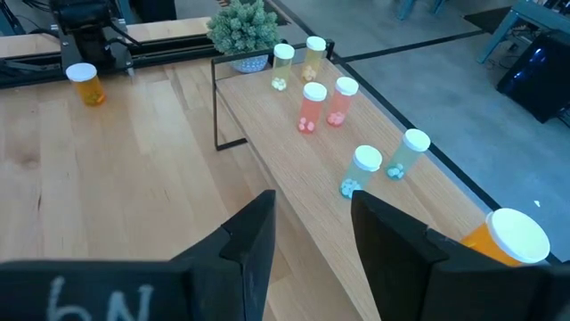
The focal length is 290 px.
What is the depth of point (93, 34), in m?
0.561
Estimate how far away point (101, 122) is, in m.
0.518
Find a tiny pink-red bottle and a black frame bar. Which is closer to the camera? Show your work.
Tiny pink-red bottle: pixel (347, 85), depth ~ 34.1 cm
Black frame bar: pixel (230, 145), depth ~ 52.5 cm
Compare the depths: 34.1 < 52.5
Closer: tiny pink-red bottle
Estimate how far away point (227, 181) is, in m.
0.478
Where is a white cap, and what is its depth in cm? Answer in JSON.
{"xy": [519, 236], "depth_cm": 23.1}
